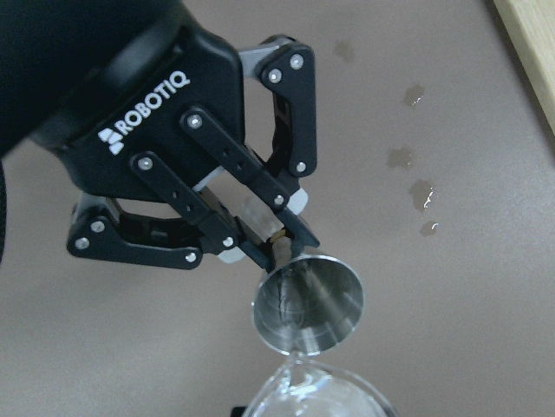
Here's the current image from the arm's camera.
For the spot at (x=143, y=102) versus the spot at (x=343, y=163), closer to the camera is the spot at (x=143, y=102).
The spot at (x=81, y=186) is at a depth of 6.0 inches.
The vector from the spot at (x=81, y=186) to the spot at (x=428, y=227) has a length of 10.6 inches.
In the depth comparison of the spot at (x=153, y=175) and the spot at (x=375, y=354), the closer one is the spot at (x=153, y=175).
The spot at (x=428, y=227) sits 13.0 inches from the camera.
In this image, the depth of the spot at (x=343, y=228) is roughly 13.1 inches.
distance from the spot at (x=153, y=175) to the spot at (x=375, y=354) is roughly 10.3 inches
